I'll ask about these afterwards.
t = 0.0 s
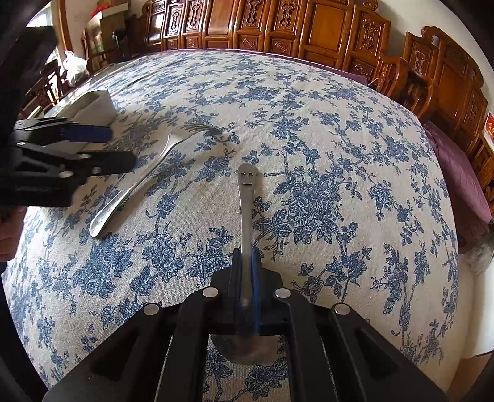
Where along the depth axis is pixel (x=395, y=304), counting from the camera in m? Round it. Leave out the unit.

0.10

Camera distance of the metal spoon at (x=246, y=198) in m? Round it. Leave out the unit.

0.15

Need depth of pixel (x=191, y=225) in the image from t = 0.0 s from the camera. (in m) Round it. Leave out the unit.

0.14

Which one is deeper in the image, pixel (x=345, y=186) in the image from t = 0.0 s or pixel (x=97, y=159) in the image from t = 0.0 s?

pixel (x=345, y=186) in the image from t = 0.0 s

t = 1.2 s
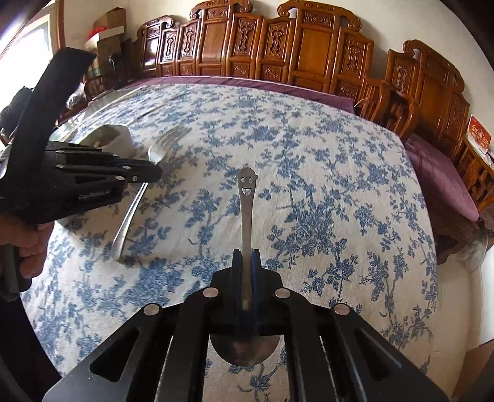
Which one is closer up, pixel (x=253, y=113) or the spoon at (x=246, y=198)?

spoon at (x=246, y=198)

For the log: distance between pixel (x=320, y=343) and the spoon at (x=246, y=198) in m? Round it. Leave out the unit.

0.12

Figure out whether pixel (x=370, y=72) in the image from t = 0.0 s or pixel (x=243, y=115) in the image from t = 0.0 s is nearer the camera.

pixel (x=243, y=115) in the image from t = 0.0 s

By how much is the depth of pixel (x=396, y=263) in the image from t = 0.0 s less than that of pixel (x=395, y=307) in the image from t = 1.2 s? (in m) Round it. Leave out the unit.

0.02

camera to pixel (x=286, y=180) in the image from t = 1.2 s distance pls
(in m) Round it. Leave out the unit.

0.26

